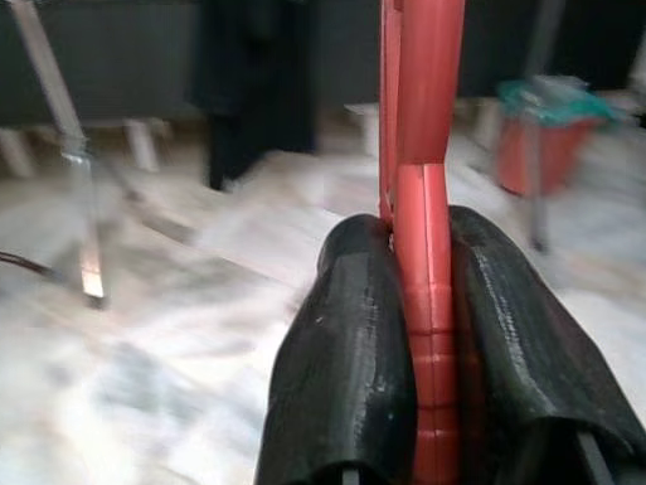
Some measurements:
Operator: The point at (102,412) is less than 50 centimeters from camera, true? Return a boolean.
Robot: False
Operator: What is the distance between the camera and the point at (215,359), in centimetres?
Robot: 103.2
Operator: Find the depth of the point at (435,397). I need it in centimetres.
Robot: 7.0
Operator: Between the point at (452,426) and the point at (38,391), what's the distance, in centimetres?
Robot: 110.4
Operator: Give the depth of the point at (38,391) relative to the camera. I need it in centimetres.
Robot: 98.5
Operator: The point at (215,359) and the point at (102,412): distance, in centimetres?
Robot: 22.2
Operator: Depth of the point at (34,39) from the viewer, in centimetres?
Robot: 98.5
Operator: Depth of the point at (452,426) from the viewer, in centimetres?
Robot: 6.9
